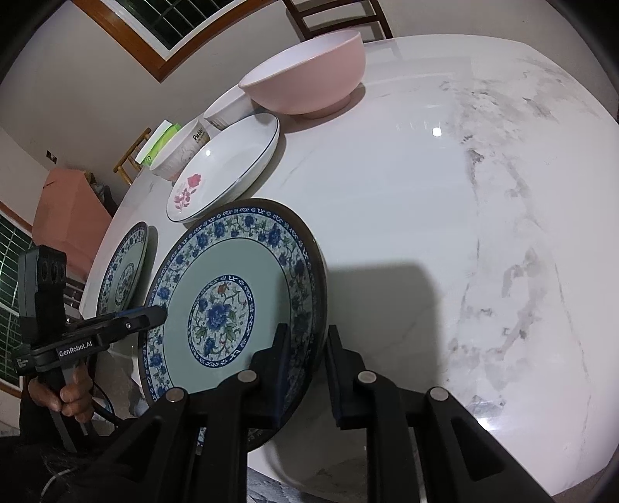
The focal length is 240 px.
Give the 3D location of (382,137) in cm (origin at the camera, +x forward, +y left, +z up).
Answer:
(17.8, -6.8, 11.4)

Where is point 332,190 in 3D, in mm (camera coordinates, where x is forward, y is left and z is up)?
(176, -21, 60)

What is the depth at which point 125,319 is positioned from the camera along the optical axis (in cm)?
15.8

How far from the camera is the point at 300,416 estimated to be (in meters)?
0.117

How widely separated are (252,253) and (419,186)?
130mm

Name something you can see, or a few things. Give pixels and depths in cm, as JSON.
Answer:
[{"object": "white marble table", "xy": [444, 216], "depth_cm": 12.6}]

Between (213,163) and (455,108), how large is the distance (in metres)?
0.306

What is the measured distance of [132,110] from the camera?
1002mm

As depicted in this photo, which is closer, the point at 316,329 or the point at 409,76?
the point at 316,329

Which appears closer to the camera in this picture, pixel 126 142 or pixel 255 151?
pixel 255 151

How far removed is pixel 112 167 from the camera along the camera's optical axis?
1482 millimetres

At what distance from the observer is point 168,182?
39.9 cm

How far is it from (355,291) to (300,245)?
0.141 feet

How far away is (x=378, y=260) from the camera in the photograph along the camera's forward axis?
13.6 centimetres

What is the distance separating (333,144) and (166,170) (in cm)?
25.0

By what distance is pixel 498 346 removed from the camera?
0.084 meters

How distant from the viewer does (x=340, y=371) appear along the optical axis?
83 millimetres

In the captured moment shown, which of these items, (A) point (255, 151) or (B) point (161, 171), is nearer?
(A) point (255, 151)
